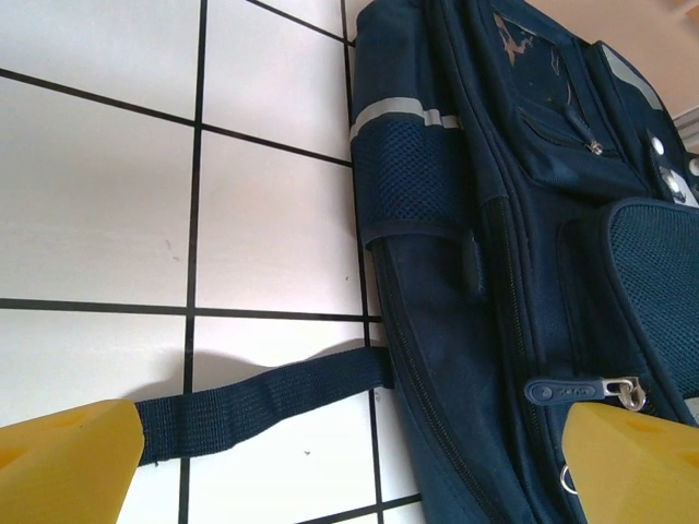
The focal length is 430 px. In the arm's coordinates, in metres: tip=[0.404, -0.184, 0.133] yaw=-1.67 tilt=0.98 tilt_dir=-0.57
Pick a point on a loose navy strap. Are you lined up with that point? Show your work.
Loose navy strap: pixel (262, 404)
Where the gripper would land if lowered vertically: (201, 425)
Offset right in the image ≈ 0.027 m
Offset up in the image ≈ 0.009 m
Image right, in the arm's axes = (cos(yaw), sin(yaw)) = (cos(-1.67), sin(-1.67)) = (-0.099, -0.995)
Image up, in the arm's axes = (-sin(yaw), cos(yaw)) = (0.995, -0.099)
Move = offset right × image right + offset up × image up = 0.027 × (-0.099, -0.995) + 0.009 × (0.995, -0.099) = (0.006, -0.028) m
Goal = tip + move = (0.404, -0.184) + (0.006, -0.028) = (0.410, -0.212) m
Length of the move = √(0.006² + (-0.028)²) = 0.029 m
Lined up (within 0.02 m)? 0.029 ≥ 0.02, so no
